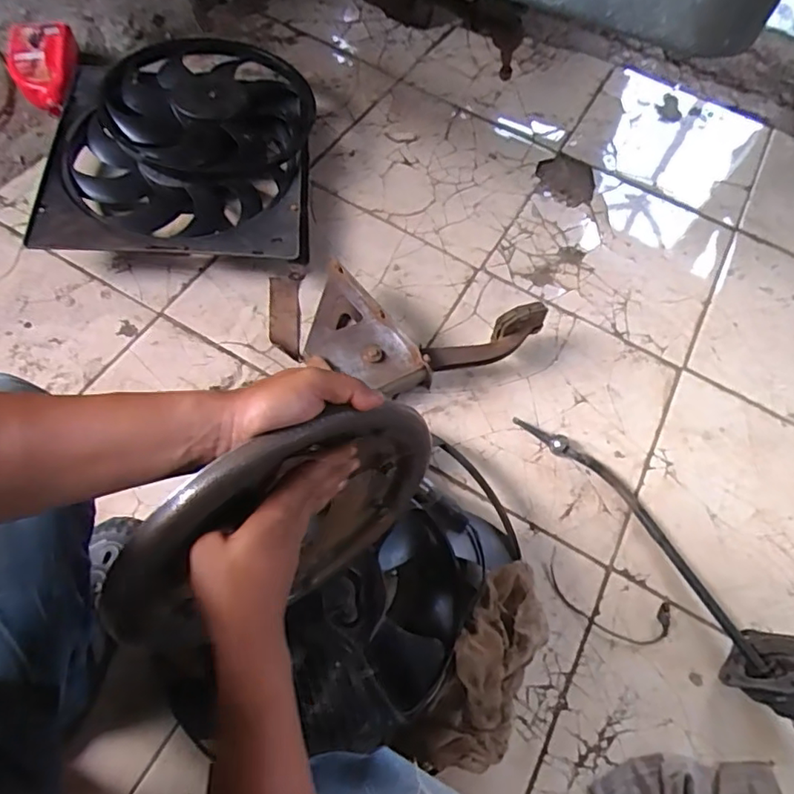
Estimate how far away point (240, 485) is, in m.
0.464
